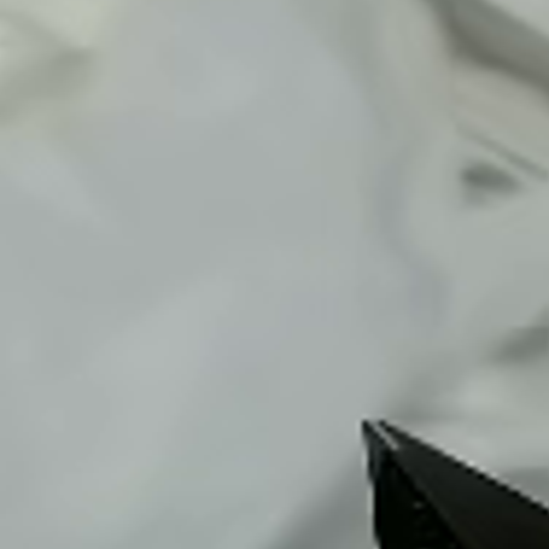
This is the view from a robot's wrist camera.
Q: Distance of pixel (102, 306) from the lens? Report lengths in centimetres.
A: 31.1 centimetres
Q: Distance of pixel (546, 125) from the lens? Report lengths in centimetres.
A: 29.4 centimetres
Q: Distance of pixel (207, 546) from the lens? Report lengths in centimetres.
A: 29.8 centimetres
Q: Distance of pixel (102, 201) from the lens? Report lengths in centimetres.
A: 31.2 centimetres
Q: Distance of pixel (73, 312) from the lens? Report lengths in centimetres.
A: 31.2 centimetres
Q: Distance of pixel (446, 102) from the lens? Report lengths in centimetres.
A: 29.9 centimetres
